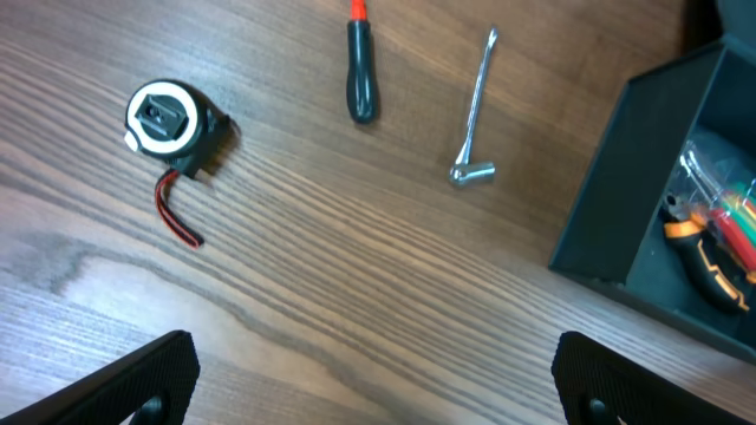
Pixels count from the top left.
**Question:** If the gripper were to line up with the silver wrench seen at (468, 172), would it shift left or right?
A) right B) left
**Answer:** A) right

**Question:** If the gripper were to line up with the red-and-black screwdriver seen at (360, 80), would it shift left or right?
A) left B) right
**Answer:** A) left

**Question:** In the approach direction, what's the distance between the fingertips and the red-and-black screwdriver seen at (360, 80)?
A) 0.07 m B) 0.10 m C) 0.15 m D) 0.22 m
**Answer:** D) 0.22 m

**Question:** How far must I push the gripper forward so the fingertips line up with the silver wrench seen at (468, 172)?
A) 0.12 m B) 0.21 m C) 0.07 m D) 0.04 m
**Answer:** B) 0.21 m

**Question:** What's the image-vertical offset of the red-and-black screwdriver seen at (360, 80) from the gripper's line in the wrist camera?
A) down: 0.04 m B) up: 0.04 m
**Answer:** B) up: 0.04 m

